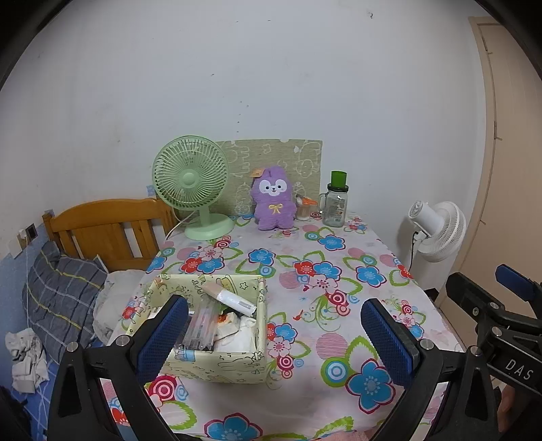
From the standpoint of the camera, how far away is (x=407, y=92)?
580 mm

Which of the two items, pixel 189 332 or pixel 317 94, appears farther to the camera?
pixel 317 94

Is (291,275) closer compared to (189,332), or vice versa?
(189,332)

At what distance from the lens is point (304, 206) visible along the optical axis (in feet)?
2.376

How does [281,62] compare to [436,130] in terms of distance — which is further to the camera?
[436,130]

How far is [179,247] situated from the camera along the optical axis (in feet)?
1.984

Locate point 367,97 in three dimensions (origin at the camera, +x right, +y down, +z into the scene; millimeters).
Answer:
(361, -533, 607)

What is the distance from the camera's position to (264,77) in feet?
1.850

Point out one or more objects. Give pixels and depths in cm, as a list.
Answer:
- purple plush (273,200): 66.9 cm
- green fan (191,180): 50.2 cm
- counter (339,258): 54.7 cm
- jar (335,204): 67.1 cm

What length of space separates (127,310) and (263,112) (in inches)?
28.28

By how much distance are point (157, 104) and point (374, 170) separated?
888 millimetres

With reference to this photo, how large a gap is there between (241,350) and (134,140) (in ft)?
2.647

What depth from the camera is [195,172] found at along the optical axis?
49.9cm

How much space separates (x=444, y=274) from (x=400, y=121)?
1.148 meters

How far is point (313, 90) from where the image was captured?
59.7cm

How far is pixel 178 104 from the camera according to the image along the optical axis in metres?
0.578

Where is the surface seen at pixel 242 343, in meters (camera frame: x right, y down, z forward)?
(-0.045, 0.156, 0.277)

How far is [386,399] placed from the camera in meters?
0.209
